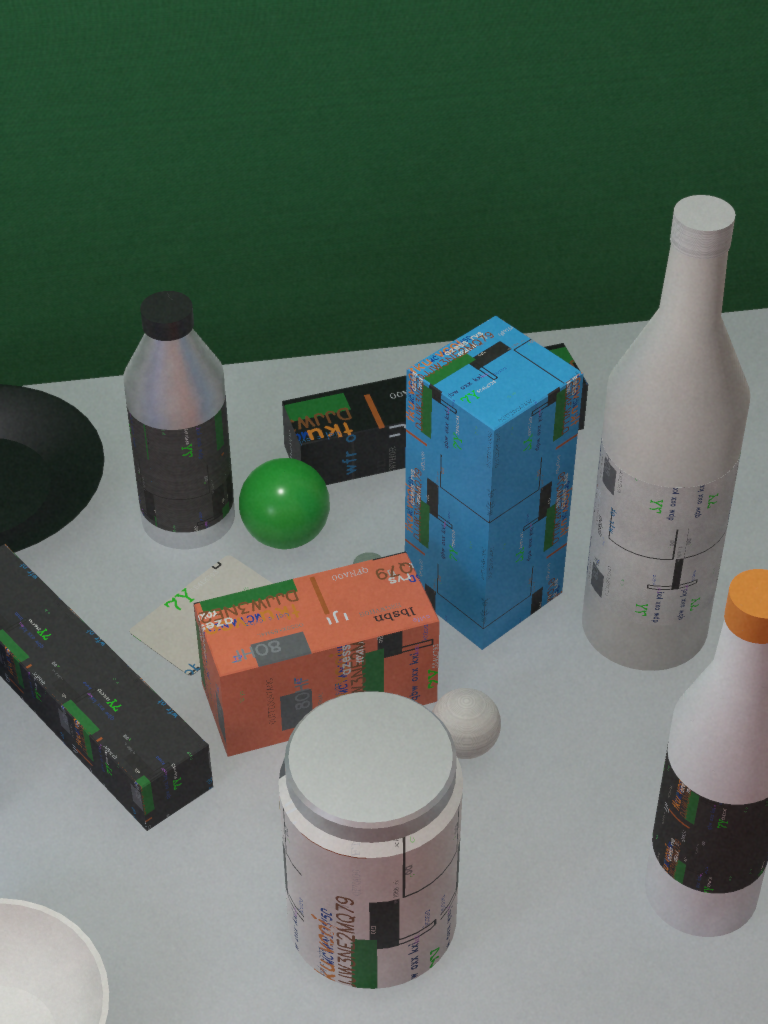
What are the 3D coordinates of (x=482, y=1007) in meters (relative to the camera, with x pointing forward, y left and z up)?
(0.945, -0.050, -0.250)

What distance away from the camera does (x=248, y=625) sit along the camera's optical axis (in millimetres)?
1033

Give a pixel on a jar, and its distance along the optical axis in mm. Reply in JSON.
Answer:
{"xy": [371, 838], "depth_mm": 861}

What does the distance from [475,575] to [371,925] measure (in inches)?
9.62

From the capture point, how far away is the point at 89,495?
1.18 m

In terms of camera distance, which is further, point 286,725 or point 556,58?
point 556,58

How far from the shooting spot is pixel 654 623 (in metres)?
1.07

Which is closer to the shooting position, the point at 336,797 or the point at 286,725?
the point at 336,797

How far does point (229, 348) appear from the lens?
1.44 metres

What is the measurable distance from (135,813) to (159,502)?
0.21 meters

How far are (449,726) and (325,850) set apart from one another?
178mm

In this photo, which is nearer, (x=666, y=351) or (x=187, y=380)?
(x=666, y=351)

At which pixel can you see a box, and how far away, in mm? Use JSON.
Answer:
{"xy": [96, 701], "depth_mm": 1036}

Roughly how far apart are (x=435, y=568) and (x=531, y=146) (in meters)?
0.40

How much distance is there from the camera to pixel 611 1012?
0.94 metres

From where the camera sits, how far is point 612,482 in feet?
3.35

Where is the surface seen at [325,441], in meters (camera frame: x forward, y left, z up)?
(1.187, 0.037, 0.045)

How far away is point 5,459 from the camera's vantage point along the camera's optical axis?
1227 millimetres

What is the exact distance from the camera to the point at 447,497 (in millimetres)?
1058
